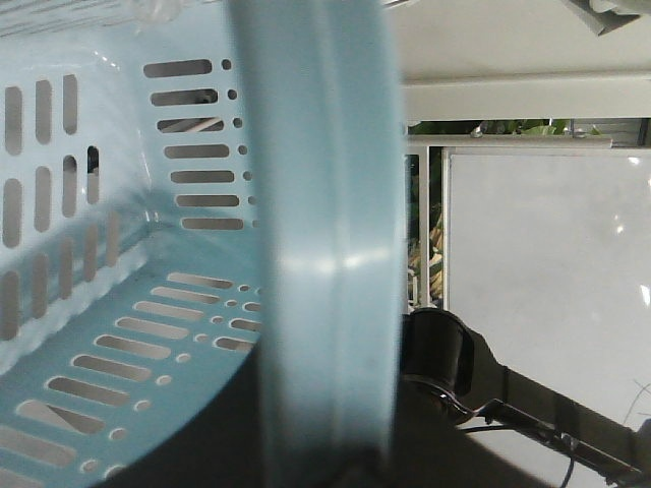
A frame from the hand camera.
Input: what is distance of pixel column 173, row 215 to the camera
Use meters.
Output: It's roughly 0.346 meters from the lens.
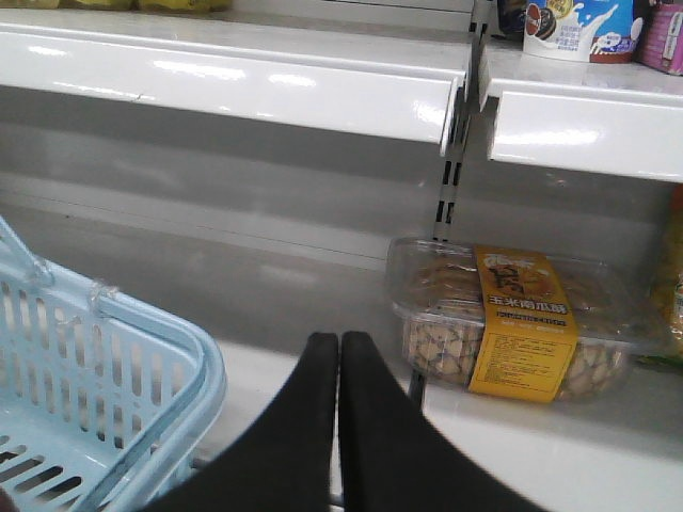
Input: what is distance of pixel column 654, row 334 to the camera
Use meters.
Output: It's roughly 0.445 meters from the lens.
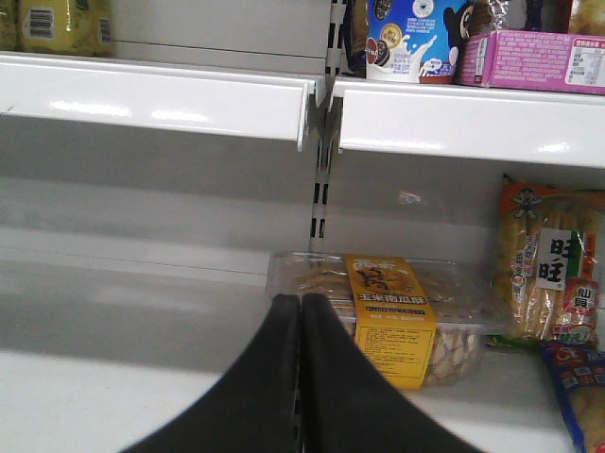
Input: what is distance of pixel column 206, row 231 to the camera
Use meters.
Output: It's roughly 0.659 meters from the lens.
